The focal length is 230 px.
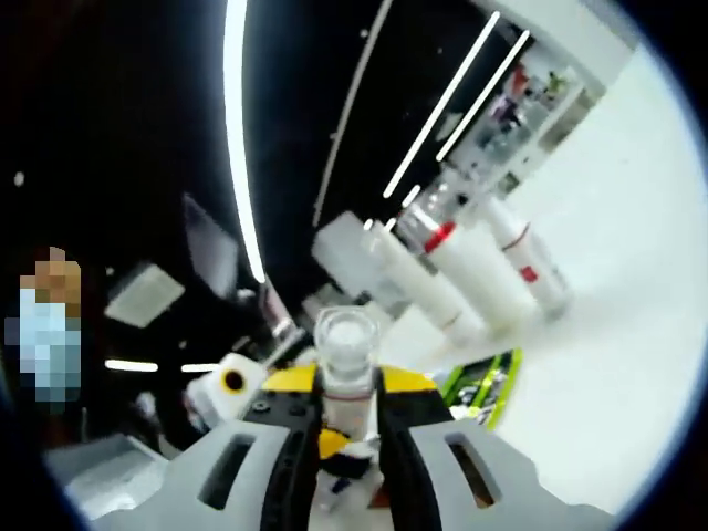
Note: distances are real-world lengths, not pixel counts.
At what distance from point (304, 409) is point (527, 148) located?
7.842 ft

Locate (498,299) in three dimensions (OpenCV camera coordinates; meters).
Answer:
(0.147, 0.033, 0.200)

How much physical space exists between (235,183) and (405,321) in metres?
2.295

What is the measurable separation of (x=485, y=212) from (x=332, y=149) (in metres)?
3.545

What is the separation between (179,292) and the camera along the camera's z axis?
2608 millimetres

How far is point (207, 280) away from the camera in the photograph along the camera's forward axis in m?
1.153

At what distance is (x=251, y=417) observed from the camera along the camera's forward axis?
0.064 meters

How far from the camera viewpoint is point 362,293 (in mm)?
4648

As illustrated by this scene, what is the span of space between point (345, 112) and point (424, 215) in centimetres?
312.3

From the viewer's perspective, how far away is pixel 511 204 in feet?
2.019

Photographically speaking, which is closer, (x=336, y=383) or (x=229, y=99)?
(x=336, y=383)

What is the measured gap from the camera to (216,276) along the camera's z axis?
3.398ft

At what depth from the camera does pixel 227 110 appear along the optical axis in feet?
4.539

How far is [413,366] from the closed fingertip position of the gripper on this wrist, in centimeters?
24.0

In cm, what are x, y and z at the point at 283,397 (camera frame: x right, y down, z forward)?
(-2.6, 5.1, 7.8)

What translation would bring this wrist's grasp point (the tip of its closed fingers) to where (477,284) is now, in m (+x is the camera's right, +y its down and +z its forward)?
(0.112, -0.037, 0.079)

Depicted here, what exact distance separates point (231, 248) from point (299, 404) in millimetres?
810

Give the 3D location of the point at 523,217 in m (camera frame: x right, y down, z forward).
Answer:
(0.388, -0.111, 0.416)

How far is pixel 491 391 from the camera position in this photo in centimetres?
14.3

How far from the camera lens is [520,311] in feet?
0.664

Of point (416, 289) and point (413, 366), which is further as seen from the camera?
point (413, 366)

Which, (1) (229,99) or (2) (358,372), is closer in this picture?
(2) (358,372)

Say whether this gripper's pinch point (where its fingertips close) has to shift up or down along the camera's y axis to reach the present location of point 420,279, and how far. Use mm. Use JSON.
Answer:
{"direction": "up", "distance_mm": 40}

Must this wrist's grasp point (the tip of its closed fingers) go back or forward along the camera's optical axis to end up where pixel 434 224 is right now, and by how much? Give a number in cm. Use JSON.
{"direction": "forward", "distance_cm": 9.5}

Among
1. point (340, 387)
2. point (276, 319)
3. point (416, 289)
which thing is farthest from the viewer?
point (276, 319)

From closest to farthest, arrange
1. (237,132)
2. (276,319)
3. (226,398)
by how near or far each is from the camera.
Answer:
(226,398) < (276,319) < (237,132)
